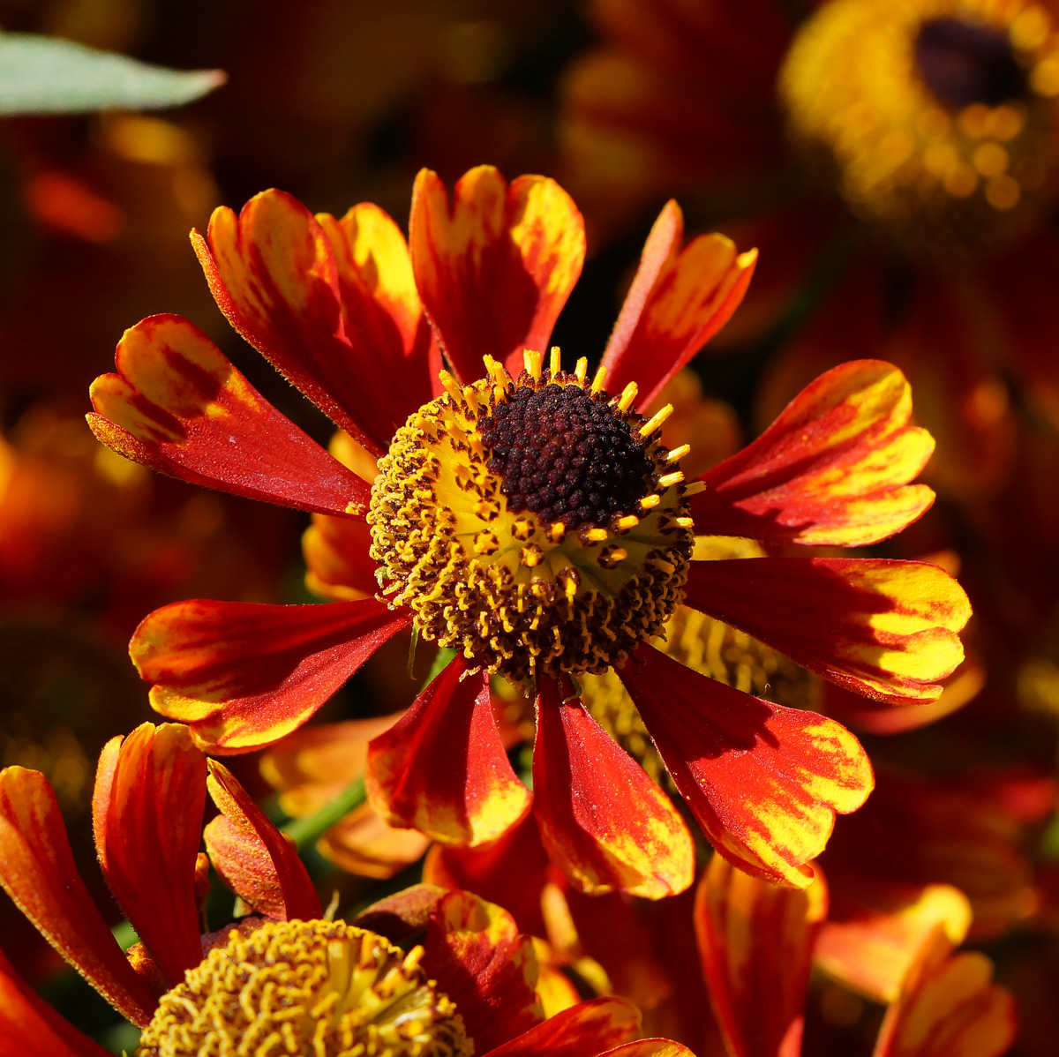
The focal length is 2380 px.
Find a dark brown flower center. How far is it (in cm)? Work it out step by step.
Position in the image: (566, 456)
Endpoints: (485, 418), (646, 492)
Apparent span = sqrt((646 - 485)^2 + (492 - 418)^2) = 177 px
Actual span ≈ 1.0 cm
Depth = focal length * actual span / apparent span = 2380 * 1.0 / 177 = 13.4 cm
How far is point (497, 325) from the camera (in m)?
0.15
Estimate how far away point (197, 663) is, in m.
0.13
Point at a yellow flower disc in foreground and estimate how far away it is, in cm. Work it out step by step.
Position in the image: (533, 522)
Endpoints: (386, 455), (679, 592)
Apparent span = sqrt((679 - 386)^2 + (592 - 455)^2) = 323 px
Actual span ≈ 1.9 cm
Depth = focal length * actual span / apparent span = 2380 * 1.9 / 323 = 14.0 cm
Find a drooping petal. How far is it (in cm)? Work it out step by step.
Position in the image: (844, 617)
Endpoints: (687, 580), (960, 644)
Apparent span = sqrt((960 - 687)^2 + (644 - 580)^2) = 280 px
Actual span ≈ 1.7 cm
Depth = focal length * actual span / apparent span = 2380 * 1.7 / 280 = 14.4 cm
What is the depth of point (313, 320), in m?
0.15
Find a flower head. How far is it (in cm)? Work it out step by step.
Position in the image: (535, 528)
Endpoints: (153, 318), (935, 693)
Apparent span = sqrt((935 - 153)^2 + (693 - 318)^2) = 867 px
Actual span ≈ 5.2 cm
Depth = focal length * actual span / apparent span = 2380 * 5.2 / 867 = 14.3 cm
